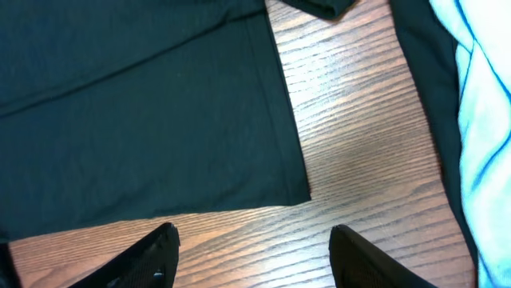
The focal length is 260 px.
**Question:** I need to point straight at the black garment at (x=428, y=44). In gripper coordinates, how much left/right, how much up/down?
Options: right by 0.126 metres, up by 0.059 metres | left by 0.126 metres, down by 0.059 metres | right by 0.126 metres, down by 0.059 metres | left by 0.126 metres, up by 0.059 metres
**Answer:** right by 0.126 metres, up by 0.059 metres

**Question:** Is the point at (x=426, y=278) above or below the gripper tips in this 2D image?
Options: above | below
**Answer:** below

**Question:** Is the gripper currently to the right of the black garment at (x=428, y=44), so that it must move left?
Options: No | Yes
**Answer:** No

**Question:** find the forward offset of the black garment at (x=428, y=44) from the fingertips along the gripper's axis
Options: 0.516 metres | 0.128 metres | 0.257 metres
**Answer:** 0.128 metres

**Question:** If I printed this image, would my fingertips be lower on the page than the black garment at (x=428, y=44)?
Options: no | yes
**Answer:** yes

